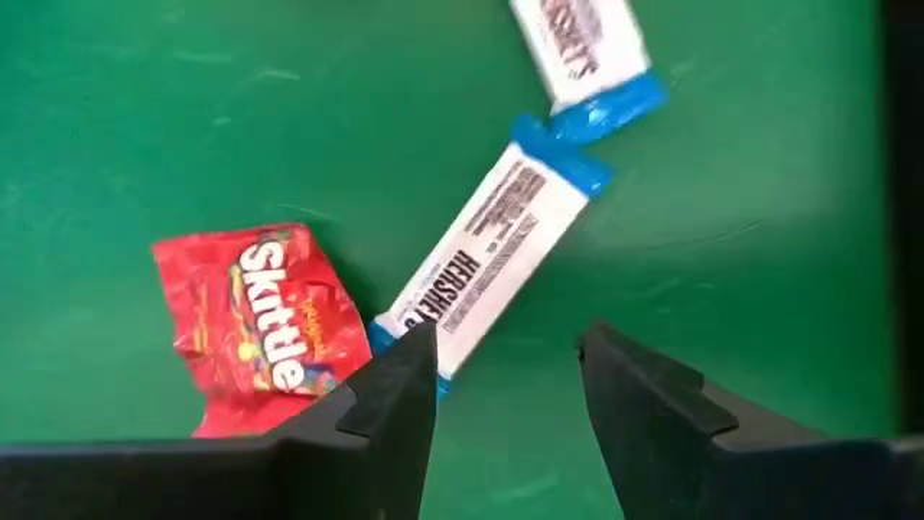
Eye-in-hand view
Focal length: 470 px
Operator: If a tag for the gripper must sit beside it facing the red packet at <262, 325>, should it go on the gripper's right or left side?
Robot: Left.
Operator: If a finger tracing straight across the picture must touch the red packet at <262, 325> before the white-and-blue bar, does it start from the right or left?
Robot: Left.
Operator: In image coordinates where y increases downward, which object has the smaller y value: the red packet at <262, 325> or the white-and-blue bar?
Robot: The white-and-blue bar.
